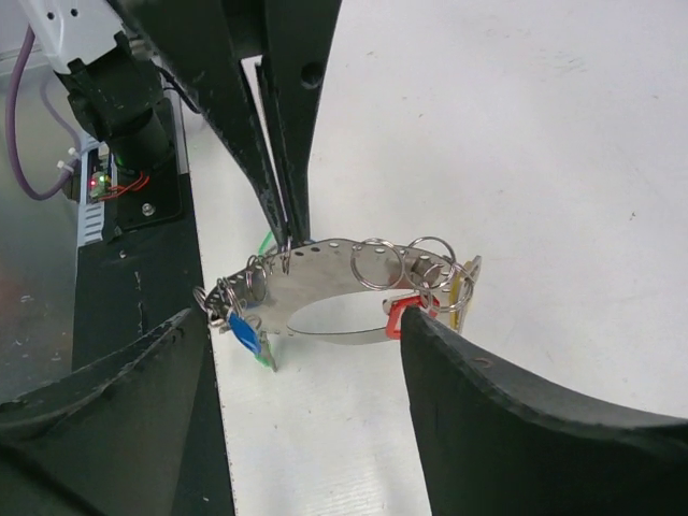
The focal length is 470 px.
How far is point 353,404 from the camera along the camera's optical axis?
14.51 inches

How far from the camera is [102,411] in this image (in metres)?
0.07

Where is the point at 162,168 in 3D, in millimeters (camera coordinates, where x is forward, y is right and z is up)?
(508, -205, 101)

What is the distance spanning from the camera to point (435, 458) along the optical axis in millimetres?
112

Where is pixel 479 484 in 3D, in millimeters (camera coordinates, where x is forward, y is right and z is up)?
(86, 24, -41)

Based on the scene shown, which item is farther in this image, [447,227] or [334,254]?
[447,227]

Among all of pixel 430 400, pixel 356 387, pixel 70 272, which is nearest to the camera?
pixel 430 400

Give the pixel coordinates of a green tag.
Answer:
(268,360)

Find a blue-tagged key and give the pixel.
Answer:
(244,331)

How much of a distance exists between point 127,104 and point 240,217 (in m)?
0.15

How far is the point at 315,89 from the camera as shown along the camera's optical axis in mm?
142

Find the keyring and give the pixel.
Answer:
(320,269)

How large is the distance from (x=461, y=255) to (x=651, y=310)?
0.16 m

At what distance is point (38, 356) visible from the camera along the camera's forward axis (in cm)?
40.0

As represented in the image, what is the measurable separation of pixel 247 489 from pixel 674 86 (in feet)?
1.98

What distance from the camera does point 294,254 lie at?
0.630ft

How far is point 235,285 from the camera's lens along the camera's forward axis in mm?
208

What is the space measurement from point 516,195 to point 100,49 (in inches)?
16.09

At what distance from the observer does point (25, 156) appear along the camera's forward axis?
21.22 inches

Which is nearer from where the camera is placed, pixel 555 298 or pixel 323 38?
pixel 323 38
